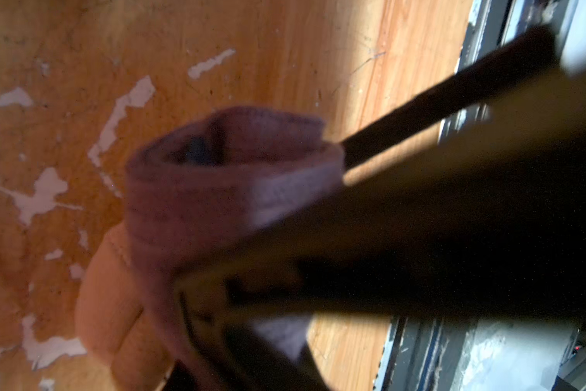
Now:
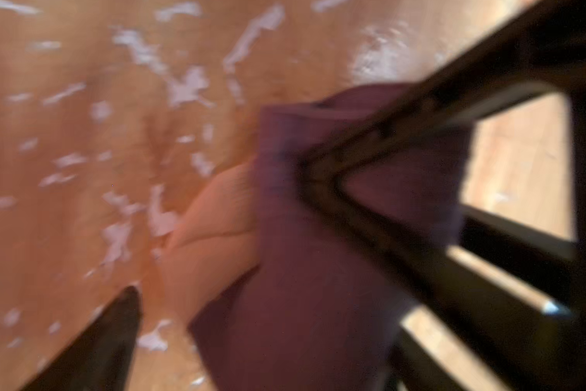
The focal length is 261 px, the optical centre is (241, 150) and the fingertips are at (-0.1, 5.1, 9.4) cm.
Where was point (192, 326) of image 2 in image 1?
out of view
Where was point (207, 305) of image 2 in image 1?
out of view
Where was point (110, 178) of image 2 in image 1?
out of view
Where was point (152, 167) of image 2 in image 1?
[11, 302]
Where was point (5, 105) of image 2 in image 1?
out of view
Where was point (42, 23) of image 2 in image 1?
out of view
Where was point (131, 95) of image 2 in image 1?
out of view
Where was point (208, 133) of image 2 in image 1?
[83, 240]
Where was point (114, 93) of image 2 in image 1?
out of view
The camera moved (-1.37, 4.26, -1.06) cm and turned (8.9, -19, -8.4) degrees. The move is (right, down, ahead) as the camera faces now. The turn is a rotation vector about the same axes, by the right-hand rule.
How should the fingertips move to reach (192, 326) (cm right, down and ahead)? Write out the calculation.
In image 1: out of view, so can't triangulate
Depth ≈ 9.8 cm
Right of the camera ≈ -1.9 cm
Down from the camera ≈ 6.2 cm
Offset = (right, down, depth) - fingertips = (-1.9, 6.2, 9.8) - (-0.1, 5.1, 9.4) = (-1.8, 1.1, 0.4) cm
Between the fingers? maybe
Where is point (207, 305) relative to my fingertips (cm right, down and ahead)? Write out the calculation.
In image 1: out of view, so can't triangulate
Depth ≈ 9.7 cm
Right of the camera ≈ -1.3 cm
Down from the camera ≈ 5.4 cm
Offset = (right, down, depth) - fingertips = (-1.3, 5.4, 9.7) - (-0.1, 5.1, 9.4) = (-1.2, 0.3, 0.3) cm
Between the fingers? yes
